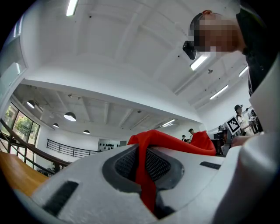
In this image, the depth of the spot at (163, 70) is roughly 2.41 m.
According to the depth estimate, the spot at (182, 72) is 2.42 m from the camera.
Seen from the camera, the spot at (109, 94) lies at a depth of 1.23 m.
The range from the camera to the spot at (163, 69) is 2.35 m.
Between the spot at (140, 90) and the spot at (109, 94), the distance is 0.91 m.
